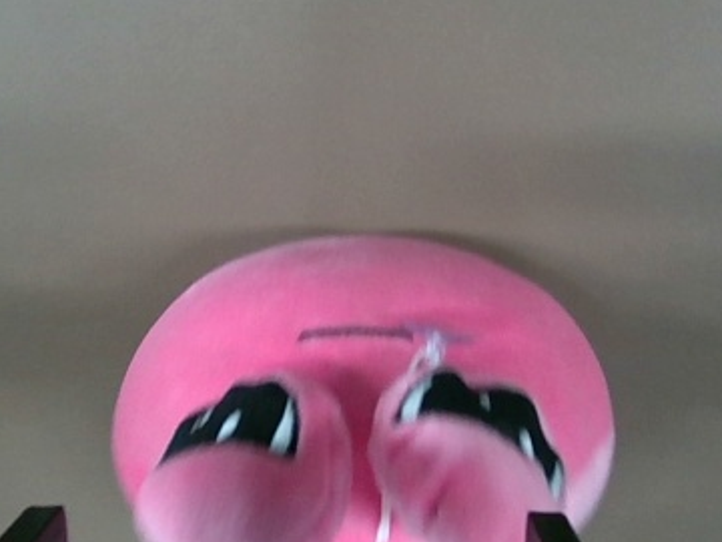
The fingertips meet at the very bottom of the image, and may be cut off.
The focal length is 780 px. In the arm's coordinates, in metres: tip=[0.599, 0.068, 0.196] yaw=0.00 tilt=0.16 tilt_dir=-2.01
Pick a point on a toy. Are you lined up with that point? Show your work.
Toy: at (303, 394)
Spot straight below the gripper: (356, 274)
Offset right in the picture ~ -0.011 m
Offset up in the picture ~ -0.008 m
Picture right, in the arm's axes = (cos(yaw), sin(yaw)) = (cos(0.00), sin(0.00)) = (1.000, 0.000)
Picture up, in the arm's axes = (-sin(yaw), cos(yaw)) = (0.000, 1.000)
Move = offset right * picture right + offset up * picture up = -0.011 * (1.000, 0.000) + (-0.008) * (0.000, 1.000) = (-0.011, -0.008) m
Goal = tip + move = (0.599, 0.068) + (-0.011, -0.008) = (0.588, 0.060) m
Distance to move = sqrt((-0.011)**2 + (-0.008)**2) = 0.014 m
Lined up (within 0.02 m)? 0.014 < 0.02, so yes
